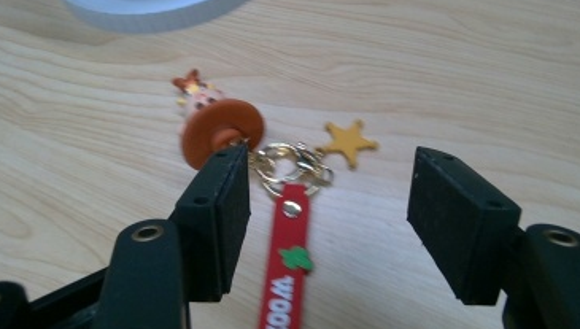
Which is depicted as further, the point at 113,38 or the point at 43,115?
the point at 113,38

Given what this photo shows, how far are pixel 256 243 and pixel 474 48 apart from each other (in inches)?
7.24

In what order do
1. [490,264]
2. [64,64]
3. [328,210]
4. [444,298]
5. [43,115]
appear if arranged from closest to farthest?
[490,264] < [444,298] < [328,210] < [43,115] < [64,64]

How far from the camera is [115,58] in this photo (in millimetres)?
227

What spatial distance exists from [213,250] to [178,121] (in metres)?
0.140

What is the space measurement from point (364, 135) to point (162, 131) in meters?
0.111

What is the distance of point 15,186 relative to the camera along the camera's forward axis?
7.07 inches

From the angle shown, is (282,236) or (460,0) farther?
(460,0)

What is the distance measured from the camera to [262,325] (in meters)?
0.134

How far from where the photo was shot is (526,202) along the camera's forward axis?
16.1cm

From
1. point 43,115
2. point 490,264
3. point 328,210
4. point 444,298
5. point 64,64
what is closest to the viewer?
point 490,264

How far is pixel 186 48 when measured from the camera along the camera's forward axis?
0.750 feet

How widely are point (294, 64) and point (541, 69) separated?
15.2cm

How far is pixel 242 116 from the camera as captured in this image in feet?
0.529

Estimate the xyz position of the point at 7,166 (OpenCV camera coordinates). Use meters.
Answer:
(-0.150, 0.001, 0.187)

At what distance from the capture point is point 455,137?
18.2 cm

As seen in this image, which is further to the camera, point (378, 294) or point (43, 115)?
point (43, 115)

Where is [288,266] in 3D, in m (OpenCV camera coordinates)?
(-0.001, 0.043, 0.146)

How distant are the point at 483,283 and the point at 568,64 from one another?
0.678 ft

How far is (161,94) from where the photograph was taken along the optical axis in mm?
208

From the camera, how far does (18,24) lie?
251 mm

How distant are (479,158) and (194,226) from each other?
157 mm

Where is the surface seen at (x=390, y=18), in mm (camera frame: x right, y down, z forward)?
(70, -102, 236)
